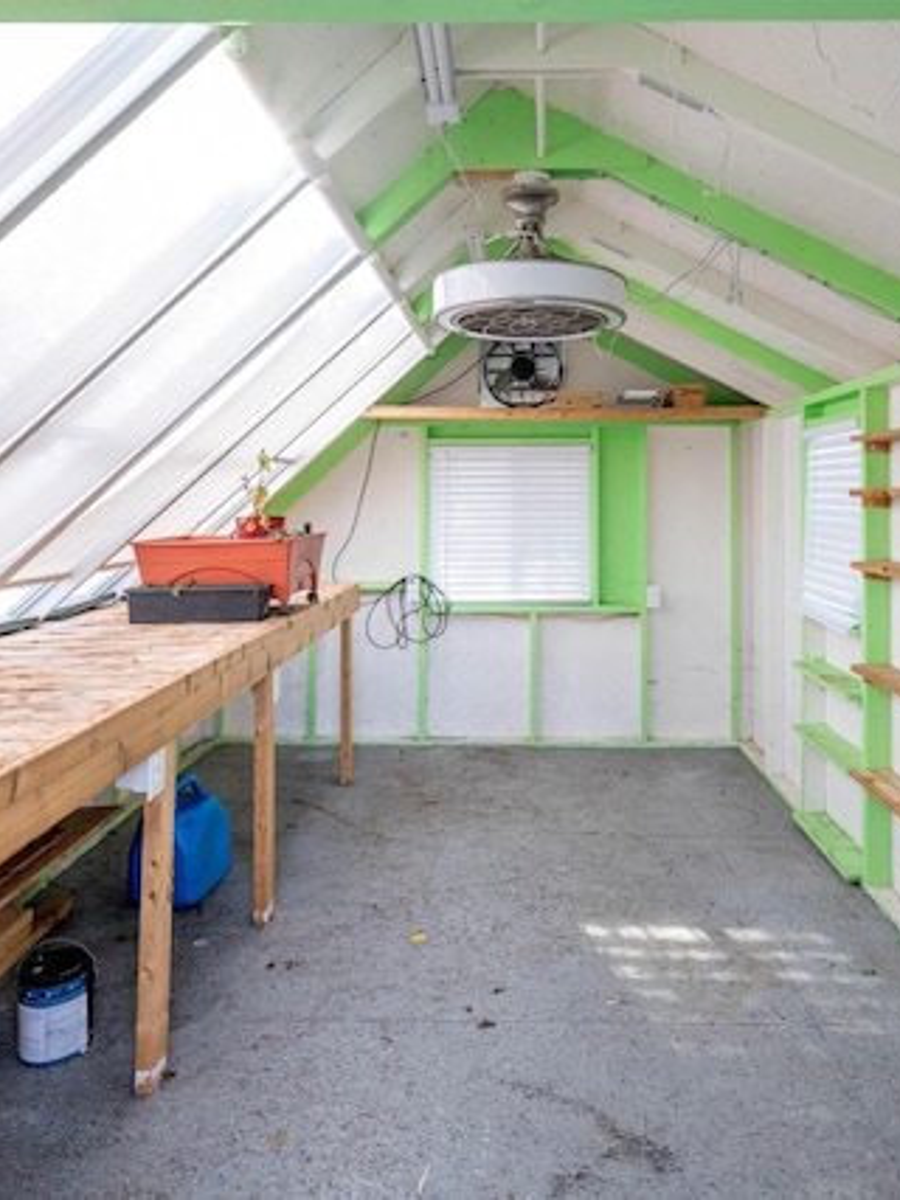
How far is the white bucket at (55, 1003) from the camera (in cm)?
206.2
